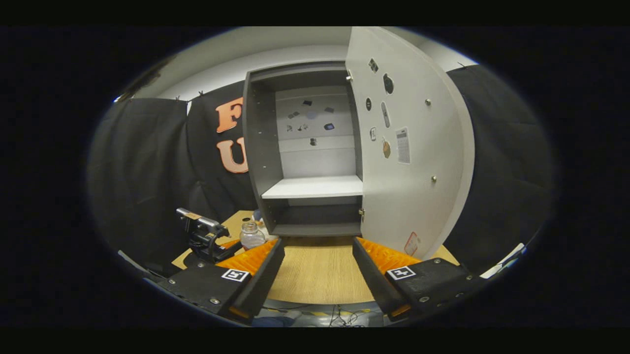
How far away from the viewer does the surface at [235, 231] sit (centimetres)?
44.1
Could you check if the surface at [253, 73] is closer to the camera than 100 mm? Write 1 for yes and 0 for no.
0
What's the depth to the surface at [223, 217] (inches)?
25.8
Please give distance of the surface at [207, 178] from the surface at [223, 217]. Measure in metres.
0.228
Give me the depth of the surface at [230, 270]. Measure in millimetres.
65
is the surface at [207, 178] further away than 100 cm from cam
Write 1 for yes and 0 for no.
0
